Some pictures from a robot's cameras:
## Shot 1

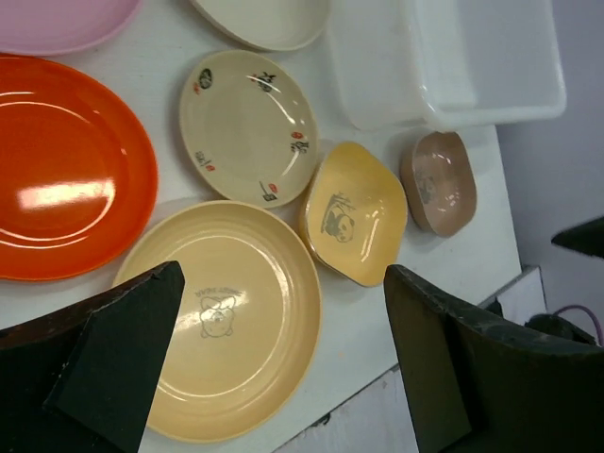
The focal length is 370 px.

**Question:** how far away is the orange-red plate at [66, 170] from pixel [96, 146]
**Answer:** 28 mm

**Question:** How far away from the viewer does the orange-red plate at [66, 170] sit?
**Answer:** 264 mm

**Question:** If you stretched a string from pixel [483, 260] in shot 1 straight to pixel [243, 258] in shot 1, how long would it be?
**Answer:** 475 mm

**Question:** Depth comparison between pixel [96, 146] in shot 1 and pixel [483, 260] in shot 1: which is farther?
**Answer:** pixel [483, 260] in shot 1

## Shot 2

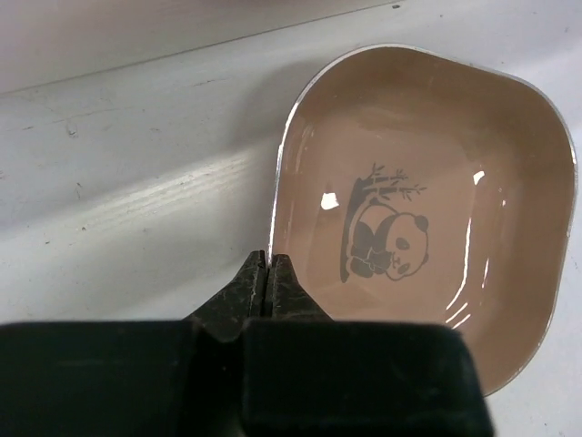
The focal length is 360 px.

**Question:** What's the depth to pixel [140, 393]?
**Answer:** 31 mm

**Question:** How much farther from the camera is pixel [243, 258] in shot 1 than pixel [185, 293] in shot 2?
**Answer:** 194 mm

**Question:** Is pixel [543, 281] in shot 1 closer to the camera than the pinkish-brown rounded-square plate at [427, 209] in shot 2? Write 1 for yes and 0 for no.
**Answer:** 0

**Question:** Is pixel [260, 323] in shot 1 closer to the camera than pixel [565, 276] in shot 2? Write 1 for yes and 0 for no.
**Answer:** 0

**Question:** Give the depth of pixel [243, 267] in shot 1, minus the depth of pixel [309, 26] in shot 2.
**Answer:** 181 mm

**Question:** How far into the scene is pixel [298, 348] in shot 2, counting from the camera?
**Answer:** 33 mm

